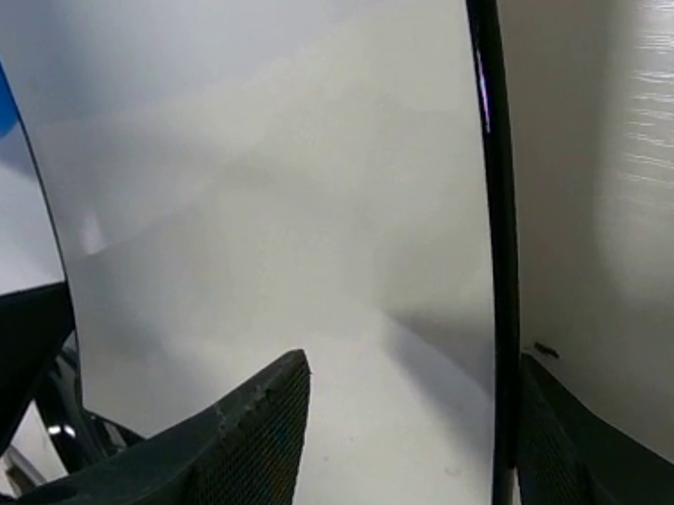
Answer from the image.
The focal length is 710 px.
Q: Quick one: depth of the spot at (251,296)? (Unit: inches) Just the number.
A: 8.3
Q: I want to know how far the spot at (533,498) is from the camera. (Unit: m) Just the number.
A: 0.114
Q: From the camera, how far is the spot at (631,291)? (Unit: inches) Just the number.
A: 4.5
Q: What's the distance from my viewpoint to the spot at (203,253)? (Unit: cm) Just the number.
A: 22.3
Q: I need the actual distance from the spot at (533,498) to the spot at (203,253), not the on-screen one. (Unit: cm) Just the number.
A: 13.7
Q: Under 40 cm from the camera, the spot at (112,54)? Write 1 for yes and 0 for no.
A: 1
